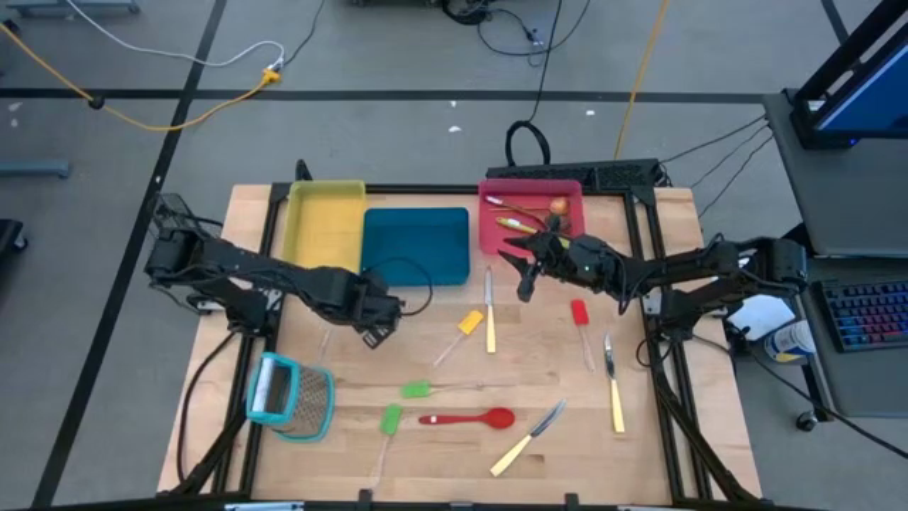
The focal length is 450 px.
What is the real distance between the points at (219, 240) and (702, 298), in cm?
83.1
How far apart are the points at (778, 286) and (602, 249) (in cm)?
25.9
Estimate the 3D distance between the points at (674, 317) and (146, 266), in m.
0.918
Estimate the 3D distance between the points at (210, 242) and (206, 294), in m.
0.178
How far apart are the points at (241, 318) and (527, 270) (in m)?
0.569
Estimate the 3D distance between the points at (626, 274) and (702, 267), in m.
0.135
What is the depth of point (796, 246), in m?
0.679
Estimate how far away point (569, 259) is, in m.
0.869
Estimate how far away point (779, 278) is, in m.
0.667
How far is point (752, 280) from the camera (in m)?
0.683
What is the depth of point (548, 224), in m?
0.909
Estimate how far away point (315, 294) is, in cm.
71.5
